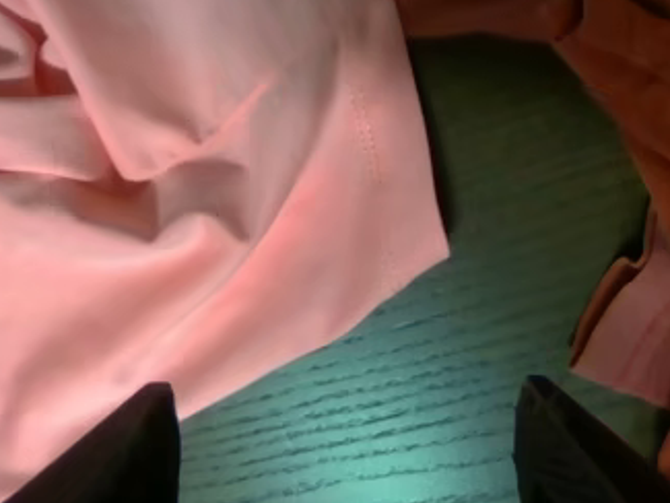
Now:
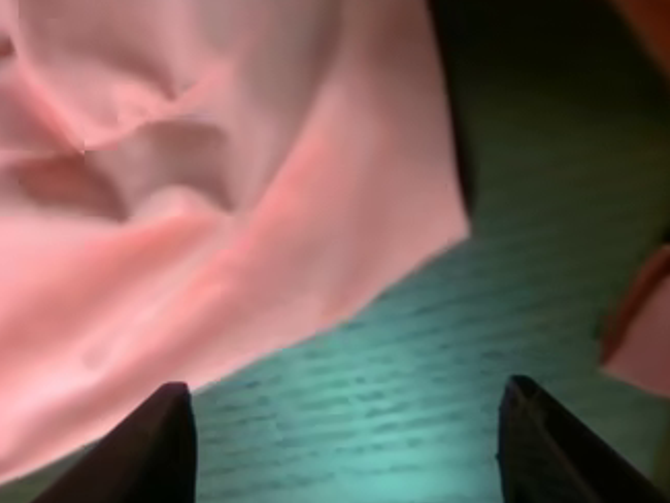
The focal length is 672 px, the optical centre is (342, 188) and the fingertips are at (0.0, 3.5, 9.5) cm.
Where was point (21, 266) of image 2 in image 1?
[61, 292]
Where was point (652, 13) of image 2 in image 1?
[589, 62]
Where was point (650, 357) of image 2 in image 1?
[612, 359]
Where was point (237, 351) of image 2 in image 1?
[251, 365]
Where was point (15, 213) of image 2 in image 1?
[58, 242]
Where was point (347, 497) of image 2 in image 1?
[350, 501]
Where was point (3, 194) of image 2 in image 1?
[48, 225]
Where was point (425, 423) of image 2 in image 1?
[420, 428]
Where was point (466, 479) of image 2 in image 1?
[460, 480]
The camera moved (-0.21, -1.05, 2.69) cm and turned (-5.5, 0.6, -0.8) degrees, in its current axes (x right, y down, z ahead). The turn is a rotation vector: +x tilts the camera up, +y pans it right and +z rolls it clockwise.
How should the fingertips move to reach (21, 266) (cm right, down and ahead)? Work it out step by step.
Match in image 1: (61, 292)
Lens distortion: small
Without the rotation = (61, 292) rotated by (5.5, -0.6, 0.8) degrees = (55, 223)
Shift in y = 223 - 266 = -43 px
Pixels from centre = 223 - 188 = 35 px
Depth = (focal length * move down - pixels from centre * move ahead) / shift = (672 * (-1.05) - 35 * 2.69) / (-43) = (-705.6 - 94.15) / (-43) = -799.75 / (-43) = 18.6 cm
Right of the camera = (x - centre x) * depth / focal length = (21 - 342) * 18.6 / 672 = -8.9 cm
Down from the camera = (y - centre y) * depth / focal length = (266 - 188) * 18.6 / 672 = 2.2 cm
From the fingertips = (right, down, depth) - fingertips = (-8.9, 2.2, 18.6) - (0.0, 3.5, 9.5) = (-8.9, -1.3, 9.1) cm
Is that point where the fingertips would close? no
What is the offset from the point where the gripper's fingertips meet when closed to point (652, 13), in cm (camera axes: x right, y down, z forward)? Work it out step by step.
Match in image 1: (589, 62)
Lens distortion: small
Without the rotation = (589, 62) rotated by (5.5, -0.6, 0.8) degrees = (589, -2)
Shift in x = 589 - 652 = -63 px
Pixels from centre = 589 - 342 = 247 px
Depth = (focal length * move right - pixels from centre * move ahead) / shift = (672 * (-0.21) - 247 * 2.69) / (-63) = (-141.12 - 664.43) / (-63) = -805.55 / (-63) = 12.8 cm
Right of the camera = (x - centre x) * depth / focal length = (652 - 342) * 12.8 / 672 = 5.9 cm
Down from the camera = (y - centre y) * depth / focal length = (13 - 188) * 12.8 / 672 = -3.3 cm
From the fingertips = (right, down, depth) - fingertips = (5.9, -3.3, 12.8) - (0.0, 3.5, 9.5) = (5.9, -6.8, 3.3) cm
Is that point where the fingertips would close? no
